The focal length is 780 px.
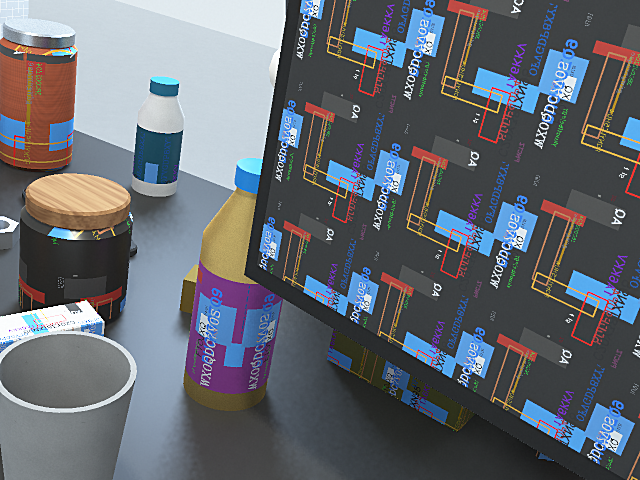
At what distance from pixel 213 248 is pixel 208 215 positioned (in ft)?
1.11

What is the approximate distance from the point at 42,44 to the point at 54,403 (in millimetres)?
487

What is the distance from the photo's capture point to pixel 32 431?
36.4 centimetres

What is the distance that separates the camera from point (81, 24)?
5.09 m

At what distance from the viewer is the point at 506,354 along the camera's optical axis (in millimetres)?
362

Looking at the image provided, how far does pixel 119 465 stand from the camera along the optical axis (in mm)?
480

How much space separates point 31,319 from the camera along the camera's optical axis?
19.11 inches

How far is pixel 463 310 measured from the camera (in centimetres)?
37.2

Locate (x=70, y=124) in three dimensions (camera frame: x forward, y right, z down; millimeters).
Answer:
(858, -275, -127)

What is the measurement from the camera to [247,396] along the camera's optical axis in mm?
547

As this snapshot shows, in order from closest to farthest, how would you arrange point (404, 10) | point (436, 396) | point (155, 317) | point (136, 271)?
point (404, 10)
point (436, 396)
point (155, 317)
point (136, 271)

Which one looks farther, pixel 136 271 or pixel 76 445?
pixel 136 271

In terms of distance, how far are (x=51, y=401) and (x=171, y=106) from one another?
0.46 metres

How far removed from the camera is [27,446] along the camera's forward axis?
37.0 cm

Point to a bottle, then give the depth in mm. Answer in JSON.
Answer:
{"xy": [158, 140], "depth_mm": 827}

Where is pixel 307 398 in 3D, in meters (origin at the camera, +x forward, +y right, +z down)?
(0.576, -0.009, 0.117)

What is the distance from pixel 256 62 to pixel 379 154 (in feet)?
15.74

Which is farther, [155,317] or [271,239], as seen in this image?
[155,317]
